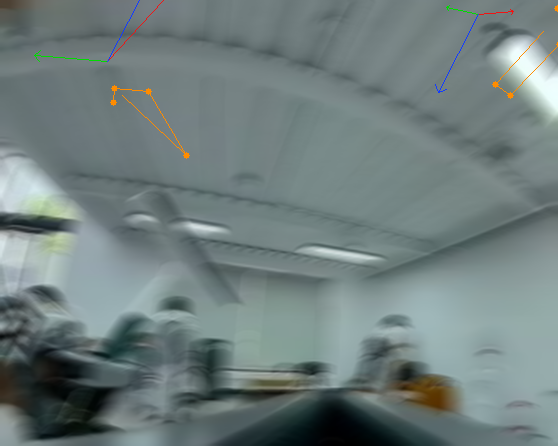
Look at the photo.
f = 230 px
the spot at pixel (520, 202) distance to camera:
6 ft
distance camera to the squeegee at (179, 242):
1 ft
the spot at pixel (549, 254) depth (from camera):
6 ft
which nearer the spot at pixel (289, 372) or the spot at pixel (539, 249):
the spot at pixel (539, 249)
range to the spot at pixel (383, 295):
16 ft
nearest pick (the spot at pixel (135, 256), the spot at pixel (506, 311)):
the spot at pixel (506, 311)
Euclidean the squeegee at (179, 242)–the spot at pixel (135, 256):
18 ft
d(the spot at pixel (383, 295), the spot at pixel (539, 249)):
11 ft
